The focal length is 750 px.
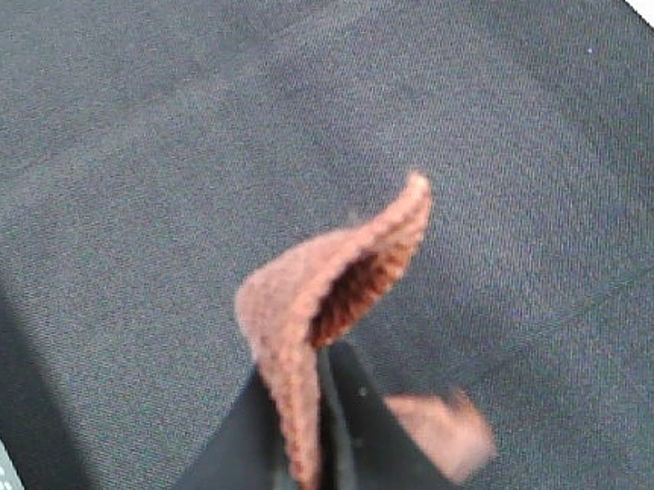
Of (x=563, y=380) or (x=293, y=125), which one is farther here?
(x=293, y=125)

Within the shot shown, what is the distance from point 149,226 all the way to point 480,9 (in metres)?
0.296

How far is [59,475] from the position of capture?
1.564 ft

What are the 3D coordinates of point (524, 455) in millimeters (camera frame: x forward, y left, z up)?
(460, -117, -125)

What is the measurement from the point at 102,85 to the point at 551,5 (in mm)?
347

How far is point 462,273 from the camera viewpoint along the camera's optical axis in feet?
1.639

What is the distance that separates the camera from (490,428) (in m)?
0.467

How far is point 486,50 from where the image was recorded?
1.816 ft

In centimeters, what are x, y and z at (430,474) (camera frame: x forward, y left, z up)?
(8.1, -1.1, -2.4)

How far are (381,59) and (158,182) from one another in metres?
0.190

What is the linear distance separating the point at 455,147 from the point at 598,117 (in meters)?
0.101

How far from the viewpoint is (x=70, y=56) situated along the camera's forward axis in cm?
58.0

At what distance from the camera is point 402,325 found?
0.491 meters

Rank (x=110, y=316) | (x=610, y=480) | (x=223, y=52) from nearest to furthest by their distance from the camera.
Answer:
1. (x=610, y=480)
2. (x=110, y=316)
3. (x=223, y=52)

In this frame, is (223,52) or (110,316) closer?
(110,316)

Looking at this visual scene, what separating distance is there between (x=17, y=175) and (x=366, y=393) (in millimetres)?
512

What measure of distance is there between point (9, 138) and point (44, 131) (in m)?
0.027

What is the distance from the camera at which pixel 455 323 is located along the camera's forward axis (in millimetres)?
489

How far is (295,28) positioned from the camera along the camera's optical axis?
57.3 centimetres

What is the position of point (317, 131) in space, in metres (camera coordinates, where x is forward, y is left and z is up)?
(0.542, 0.007, 0.083)

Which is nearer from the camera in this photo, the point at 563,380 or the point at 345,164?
the point at 563,380

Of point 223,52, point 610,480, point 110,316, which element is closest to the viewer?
point 610,480

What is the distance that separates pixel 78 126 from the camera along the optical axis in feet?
1.833
